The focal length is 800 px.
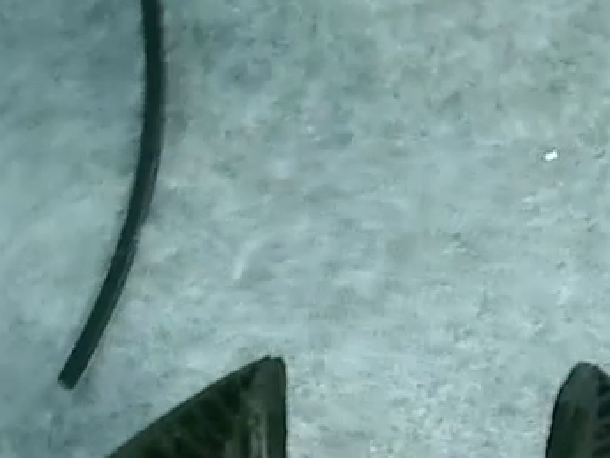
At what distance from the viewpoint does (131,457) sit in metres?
0.100

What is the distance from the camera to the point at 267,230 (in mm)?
183

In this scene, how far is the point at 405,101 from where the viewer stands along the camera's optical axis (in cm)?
17.3

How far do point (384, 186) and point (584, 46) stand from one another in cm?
5.2

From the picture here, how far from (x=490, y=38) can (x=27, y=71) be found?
98 mm

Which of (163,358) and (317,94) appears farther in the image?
(163,358)

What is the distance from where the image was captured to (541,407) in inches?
7.69

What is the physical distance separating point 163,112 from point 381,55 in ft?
0.159

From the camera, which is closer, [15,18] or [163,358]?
[15,18]

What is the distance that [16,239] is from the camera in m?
0.186

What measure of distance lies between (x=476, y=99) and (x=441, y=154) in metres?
0.014

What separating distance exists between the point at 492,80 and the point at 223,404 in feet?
0.315

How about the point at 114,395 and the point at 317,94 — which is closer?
the point at 317,94

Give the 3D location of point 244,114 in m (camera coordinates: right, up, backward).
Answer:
(-0.013, 0.025, -0.175)

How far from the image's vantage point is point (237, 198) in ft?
0.593

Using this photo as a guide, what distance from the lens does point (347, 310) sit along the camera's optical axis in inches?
7.45

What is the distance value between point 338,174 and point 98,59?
57 mm

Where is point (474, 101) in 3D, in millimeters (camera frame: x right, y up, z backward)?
(37, 28, -172)

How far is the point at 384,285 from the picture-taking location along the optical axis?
0.614 ft

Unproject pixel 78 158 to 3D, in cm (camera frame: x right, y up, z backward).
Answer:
(-5.0, 1.6, -17.9)

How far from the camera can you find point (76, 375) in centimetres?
19.5
